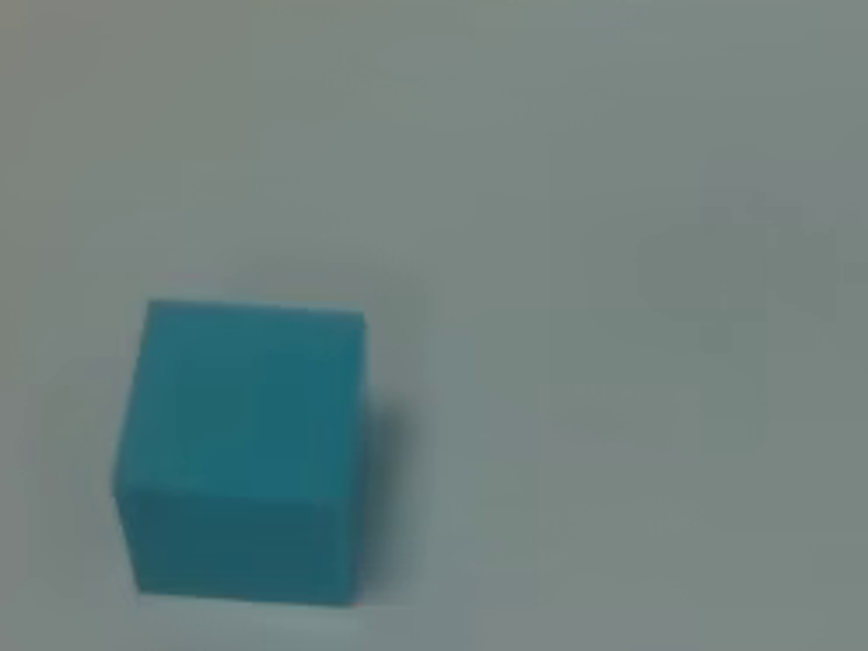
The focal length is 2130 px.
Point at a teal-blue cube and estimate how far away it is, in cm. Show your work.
Position in the image: (239, 442)
Edges: (232, 596), (247, 306)
Span in pixels = sqrt((247 - 232)**2 + (596 - 306)**2) = 290 px
Real span ~ 5.3 cm
Depth = focal length * real span / span in pixels = 2130 * 5.3 / 290 = 38.9 cm
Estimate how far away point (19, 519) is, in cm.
40.2
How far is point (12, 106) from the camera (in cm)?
46.6
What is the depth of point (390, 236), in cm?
44.8
